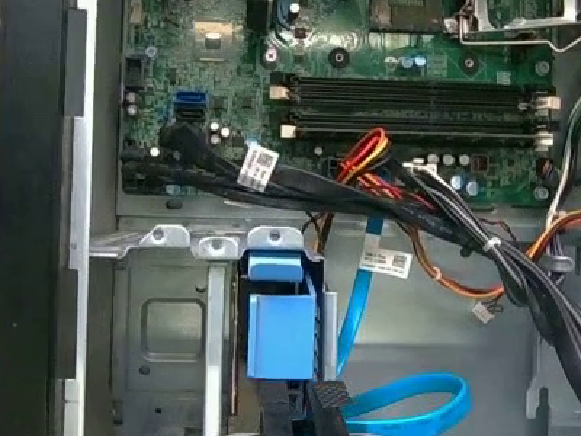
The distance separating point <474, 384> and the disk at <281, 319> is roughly 0.213 metres.
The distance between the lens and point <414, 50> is 0.327 metres.
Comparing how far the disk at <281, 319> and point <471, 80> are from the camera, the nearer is the disk at <281, 319>.
